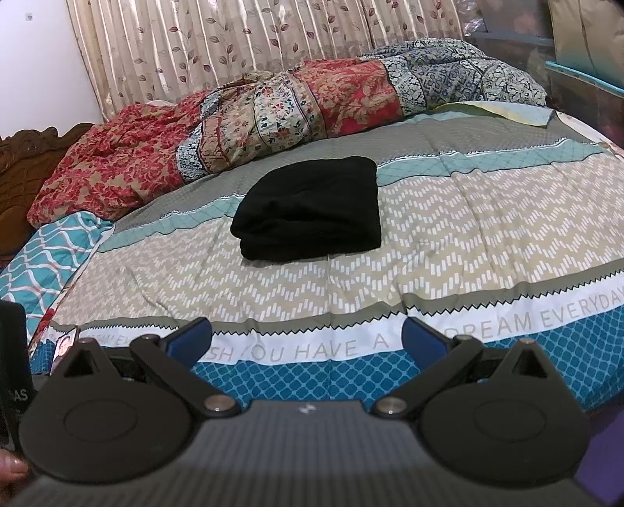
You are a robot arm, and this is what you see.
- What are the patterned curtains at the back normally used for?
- Covering a window
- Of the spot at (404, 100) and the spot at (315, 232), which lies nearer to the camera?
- The spot at (315, 232) is nearer the lens.
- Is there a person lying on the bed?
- No, nobody is on it.
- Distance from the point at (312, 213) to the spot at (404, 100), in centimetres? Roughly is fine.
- The distance is about 54 cm.
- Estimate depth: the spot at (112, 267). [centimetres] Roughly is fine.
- I'd estimate 56 cm.
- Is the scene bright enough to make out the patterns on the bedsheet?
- Yes, it is well lit.
